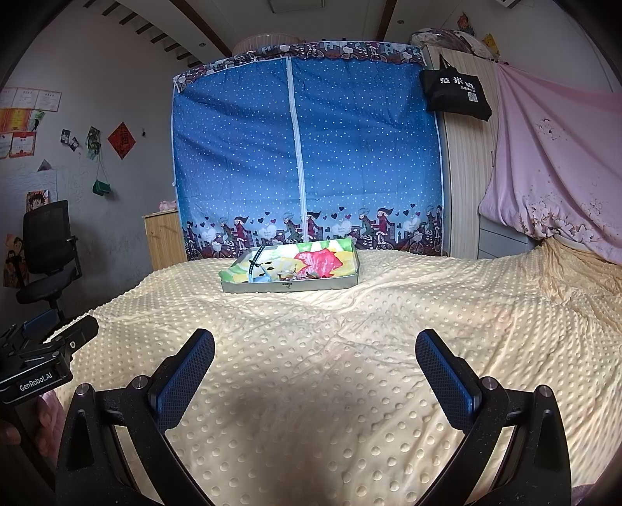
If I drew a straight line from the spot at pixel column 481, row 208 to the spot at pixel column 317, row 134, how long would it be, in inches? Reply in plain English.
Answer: Straight-line distance, the spot at pixel column 481, row 208 to the spot at pixel column 317, row 134: 40.1 inches.
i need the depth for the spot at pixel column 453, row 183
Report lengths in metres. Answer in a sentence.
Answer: The spot at pixel column 453, row 183 has a depth from the camera of 1.155 metres.
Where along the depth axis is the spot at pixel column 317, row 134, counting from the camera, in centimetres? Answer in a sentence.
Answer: The spot at pixel column 317, row 134 is at a depth of 109.3 centimetres.
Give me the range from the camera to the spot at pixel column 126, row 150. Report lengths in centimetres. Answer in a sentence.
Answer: The z-distance from the camera to the spot at pixel column 126, row 150 is 183.1 centimetres.
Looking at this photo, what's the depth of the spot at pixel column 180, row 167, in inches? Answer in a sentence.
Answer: Along the camera's viewing axis, the spot at pixel column 180, row 167 is 47.8 inches out.
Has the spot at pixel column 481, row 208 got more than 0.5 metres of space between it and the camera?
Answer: Yes
